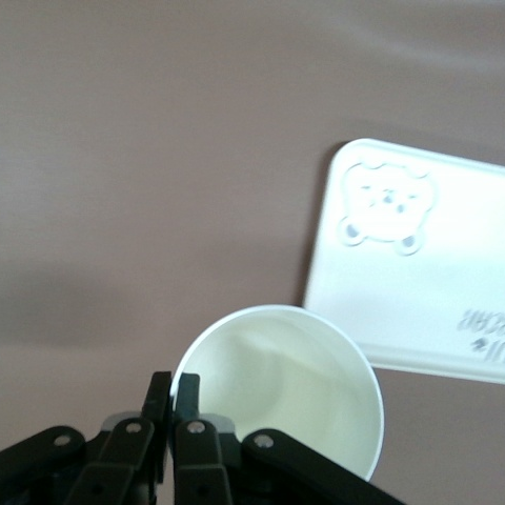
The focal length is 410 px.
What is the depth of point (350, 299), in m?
0.414
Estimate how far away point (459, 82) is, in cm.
40.9
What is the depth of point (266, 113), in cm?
39.1
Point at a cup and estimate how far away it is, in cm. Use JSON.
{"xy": [277, 367], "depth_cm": 21.2}
